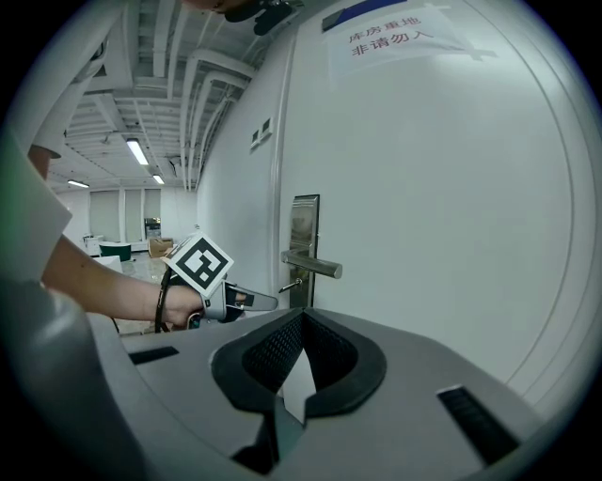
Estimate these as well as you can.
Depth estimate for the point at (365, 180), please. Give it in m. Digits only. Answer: 0.210
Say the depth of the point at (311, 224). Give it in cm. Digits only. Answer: 28.6
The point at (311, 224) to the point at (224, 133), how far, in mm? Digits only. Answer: 1633
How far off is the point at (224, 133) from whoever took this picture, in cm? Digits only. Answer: 117.9
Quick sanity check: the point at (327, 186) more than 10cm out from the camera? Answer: Yes
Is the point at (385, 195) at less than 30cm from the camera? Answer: Yes
